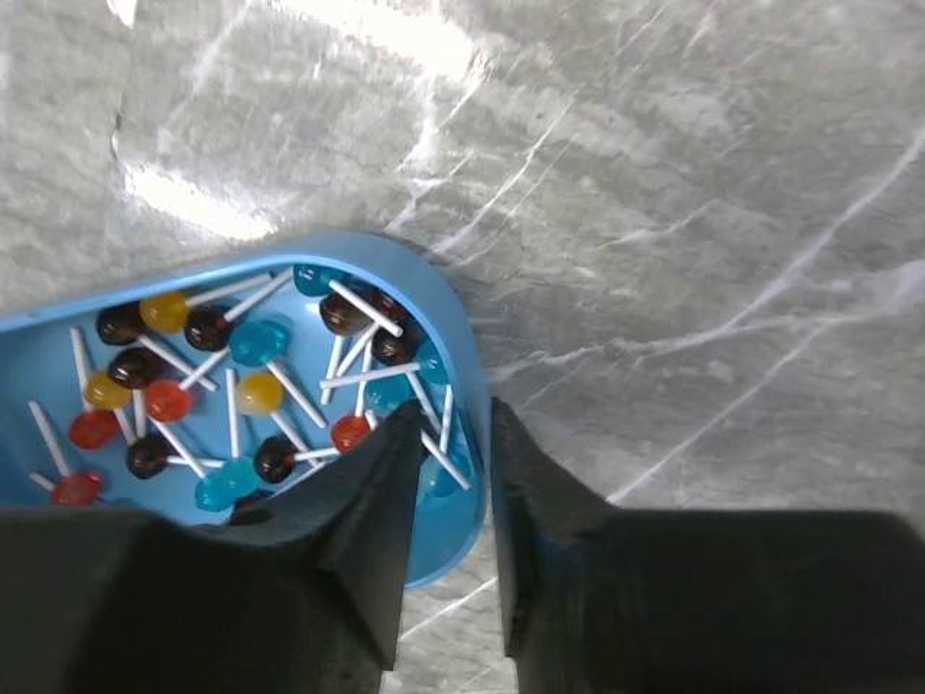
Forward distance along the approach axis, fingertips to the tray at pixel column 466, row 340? 0.027 m
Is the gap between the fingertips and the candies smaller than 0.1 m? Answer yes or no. yes
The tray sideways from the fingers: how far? right: 0.003 m
